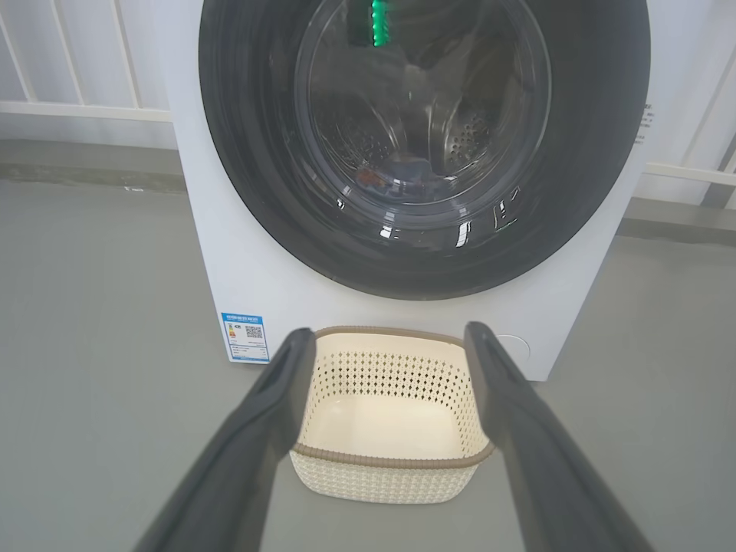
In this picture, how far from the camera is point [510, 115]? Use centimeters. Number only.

42

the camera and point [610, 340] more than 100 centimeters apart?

No

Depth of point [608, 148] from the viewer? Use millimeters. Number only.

379

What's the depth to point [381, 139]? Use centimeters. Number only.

47

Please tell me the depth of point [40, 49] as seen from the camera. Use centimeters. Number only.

113

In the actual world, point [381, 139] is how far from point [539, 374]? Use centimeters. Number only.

48

